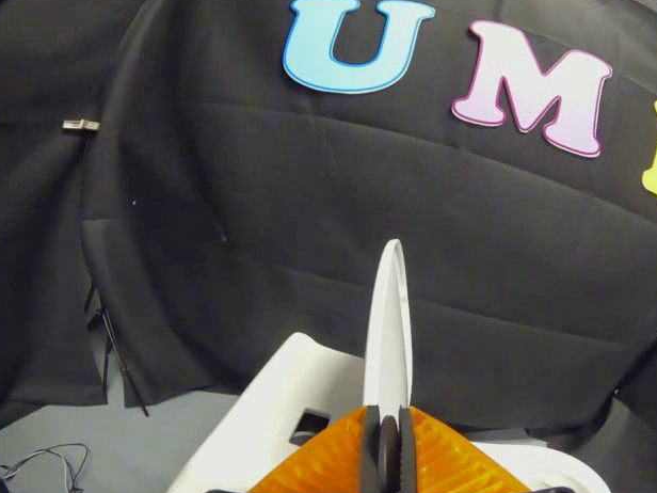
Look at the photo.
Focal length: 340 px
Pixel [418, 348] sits 886 millimeters from the camera.
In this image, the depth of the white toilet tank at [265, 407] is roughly 374 millimeters.
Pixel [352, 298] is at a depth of 881 millimeters.
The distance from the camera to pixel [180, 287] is 1001 millimeters.
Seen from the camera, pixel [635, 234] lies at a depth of 625 millimeters.
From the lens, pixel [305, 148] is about 782 millimeters away.
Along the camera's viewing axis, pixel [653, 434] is 564 millimeters out.
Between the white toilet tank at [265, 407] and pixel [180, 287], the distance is 739 millimeters.
